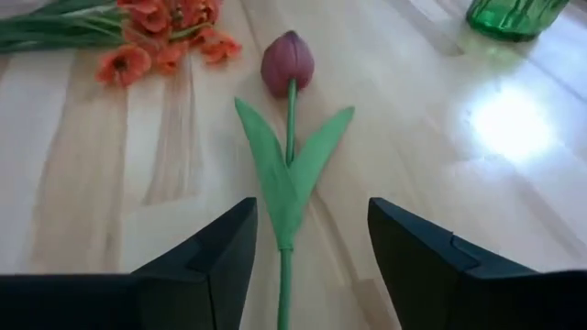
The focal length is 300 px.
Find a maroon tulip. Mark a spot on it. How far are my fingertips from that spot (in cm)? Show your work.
Where the fingertips would meet: pixel (320, 212), depth ≈ 10.9 cm
Maroon tulip: pixel (288, 63), depth ≈ 19.1 cm
Ahead = object depth − fingertip depth = 19.1 − 10.9 = 8.2 cm
Right of the fingertips ≈ -1.3 cm
Down from the fingertips ≈ -8.1 cm
Straight-line distance = √(ahead² + right² + down²) = √(8.2² + (-1.3)² + (-8.1)²) = 11.6 cm
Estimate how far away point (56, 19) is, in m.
0.223
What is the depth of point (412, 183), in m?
0.166
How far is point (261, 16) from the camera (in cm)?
27.2
